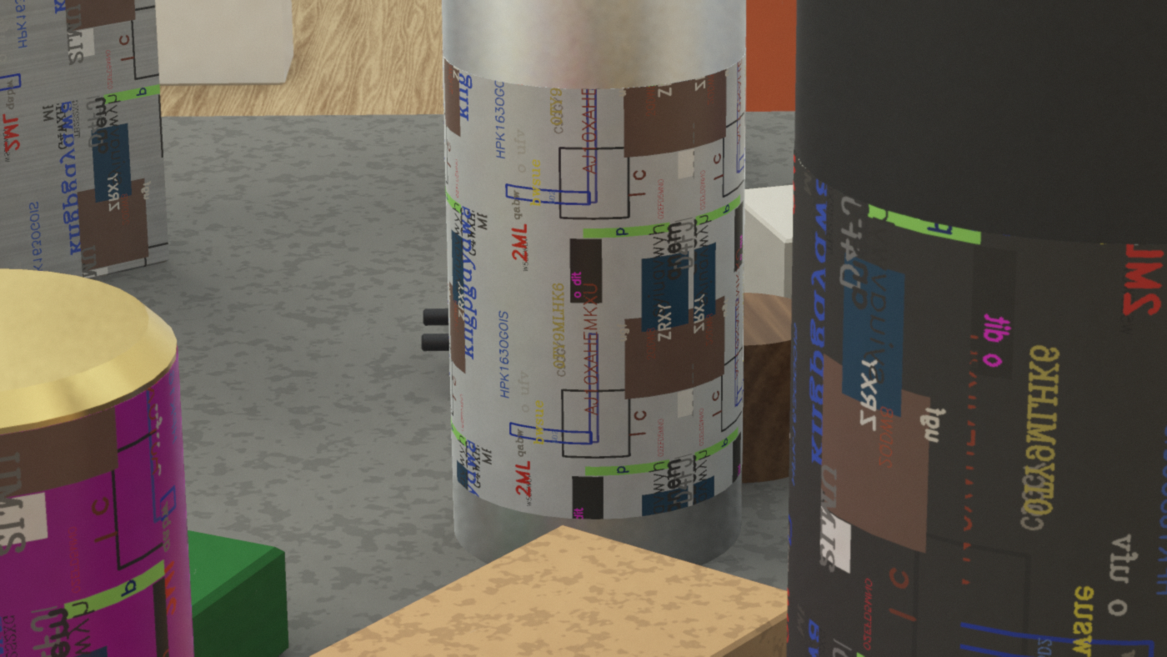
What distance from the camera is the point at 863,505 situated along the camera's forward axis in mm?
448

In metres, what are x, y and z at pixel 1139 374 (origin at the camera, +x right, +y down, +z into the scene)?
(0.073, 0.006, 0.423)

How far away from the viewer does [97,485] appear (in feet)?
1.55

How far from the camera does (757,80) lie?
11.873 ft

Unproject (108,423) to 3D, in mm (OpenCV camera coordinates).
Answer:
(-69, 14, 471)

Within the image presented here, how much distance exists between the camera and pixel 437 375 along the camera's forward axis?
2.684 feet

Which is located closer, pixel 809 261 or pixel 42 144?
pixel 809 261

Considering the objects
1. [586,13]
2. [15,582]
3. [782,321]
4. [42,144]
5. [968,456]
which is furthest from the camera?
[42,144]

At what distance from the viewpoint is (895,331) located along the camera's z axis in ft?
1.43

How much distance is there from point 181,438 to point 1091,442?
0.480 feet

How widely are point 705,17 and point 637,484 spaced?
10.2cm

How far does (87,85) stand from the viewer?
874 millimetres

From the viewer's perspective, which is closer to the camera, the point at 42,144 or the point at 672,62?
the point at 672,62

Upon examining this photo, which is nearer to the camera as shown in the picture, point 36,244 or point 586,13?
point 586,13

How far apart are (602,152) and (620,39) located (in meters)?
0.02

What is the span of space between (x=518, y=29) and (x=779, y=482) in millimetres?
145

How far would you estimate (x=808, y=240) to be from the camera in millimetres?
452

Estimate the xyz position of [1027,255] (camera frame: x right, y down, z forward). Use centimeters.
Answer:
(5.8, -0.9, 42.0)

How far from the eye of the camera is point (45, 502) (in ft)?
1.53

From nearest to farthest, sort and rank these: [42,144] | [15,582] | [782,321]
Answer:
[15,582] < [782,321] < [42,144]

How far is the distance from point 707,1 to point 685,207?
43 mm

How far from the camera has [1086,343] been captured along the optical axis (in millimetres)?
422

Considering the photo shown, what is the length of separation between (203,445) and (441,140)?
10.36 inches
